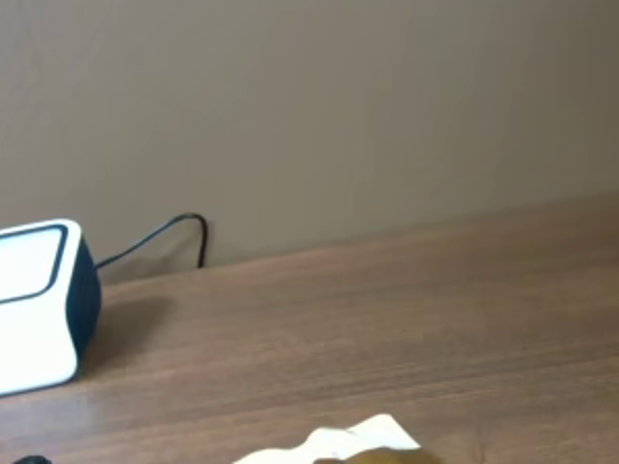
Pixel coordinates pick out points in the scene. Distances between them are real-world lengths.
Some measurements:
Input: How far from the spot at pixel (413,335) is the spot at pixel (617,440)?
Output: Around 16.5 cm.
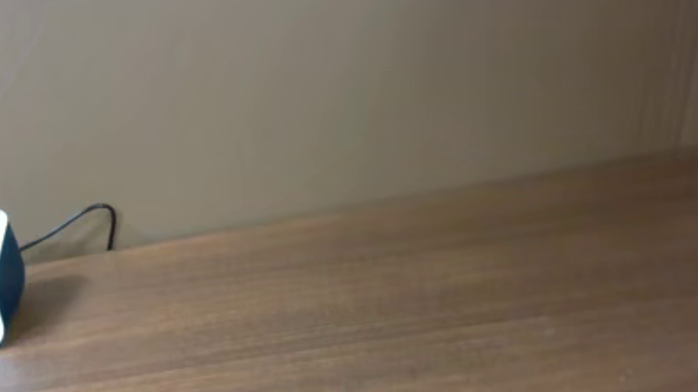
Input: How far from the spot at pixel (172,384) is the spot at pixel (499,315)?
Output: Around 24.5 cm.
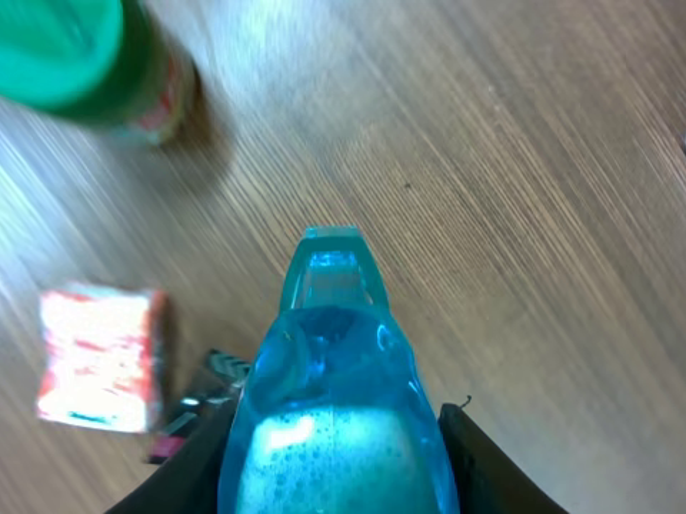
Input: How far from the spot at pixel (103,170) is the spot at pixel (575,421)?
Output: Around 29.8 cm.
